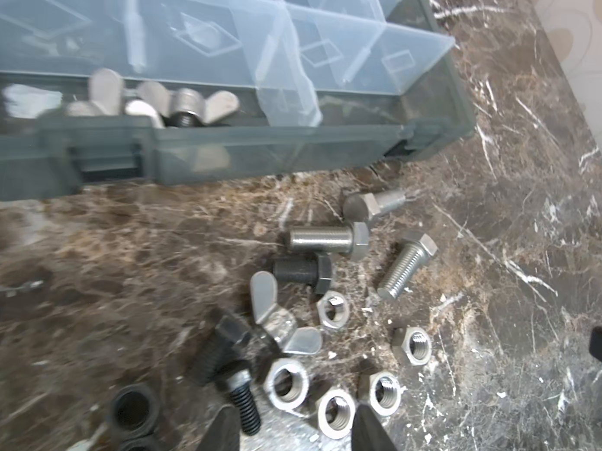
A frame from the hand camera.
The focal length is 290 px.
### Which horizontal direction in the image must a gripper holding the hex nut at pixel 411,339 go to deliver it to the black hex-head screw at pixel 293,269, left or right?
left

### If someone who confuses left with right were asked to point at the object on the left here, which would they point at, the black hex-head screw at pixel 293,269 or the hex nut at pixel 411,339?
the hex nut

